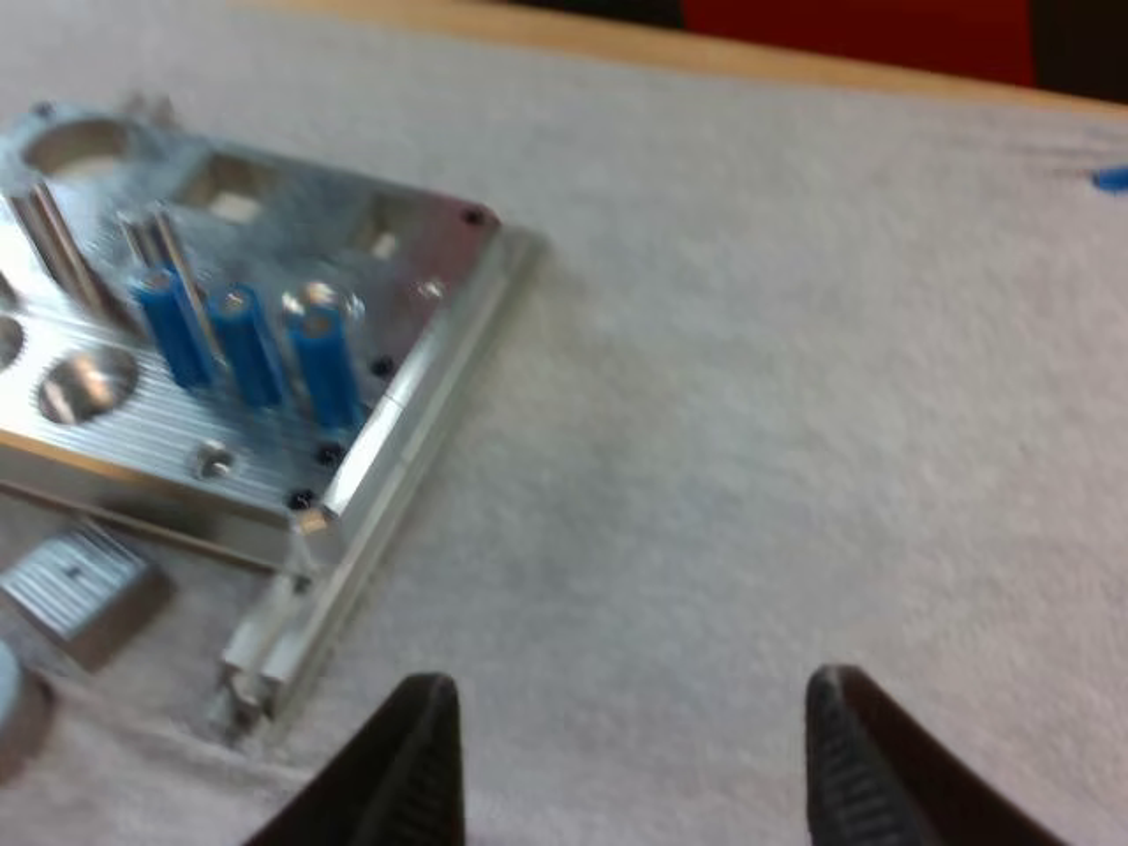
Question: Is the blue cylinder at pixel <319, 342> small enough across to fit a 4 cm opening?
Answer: yes

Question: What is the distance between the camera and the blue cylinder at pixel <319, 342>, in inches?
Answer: ~14.5 in

